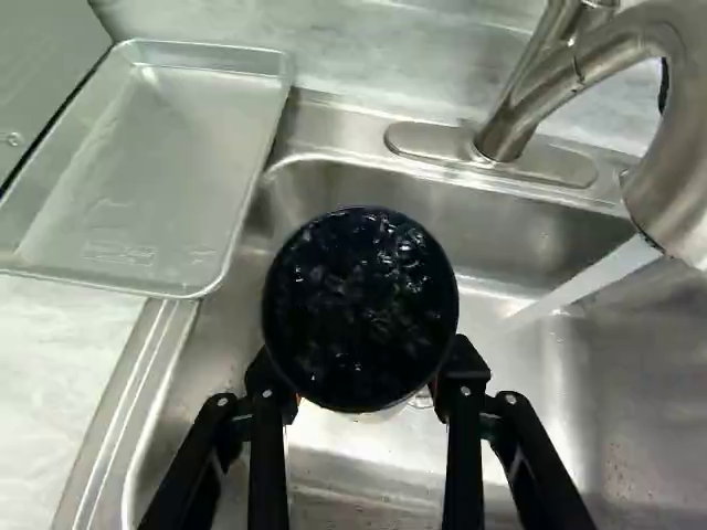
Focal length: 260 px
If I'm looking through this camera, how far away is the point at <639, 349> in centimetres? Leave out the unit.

34.9

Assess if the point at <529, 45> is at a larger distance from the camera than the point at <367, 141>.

No.

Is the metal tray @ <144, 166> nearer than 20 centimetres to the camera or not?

No.

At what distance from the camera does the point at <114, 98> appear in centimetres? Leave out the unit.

31.0

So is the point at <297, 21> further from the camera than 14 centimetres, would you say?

Yes.

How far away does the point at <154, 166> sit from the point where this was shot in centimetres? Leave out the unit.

28.5

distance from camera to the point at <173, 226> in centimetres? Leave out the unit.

25.7

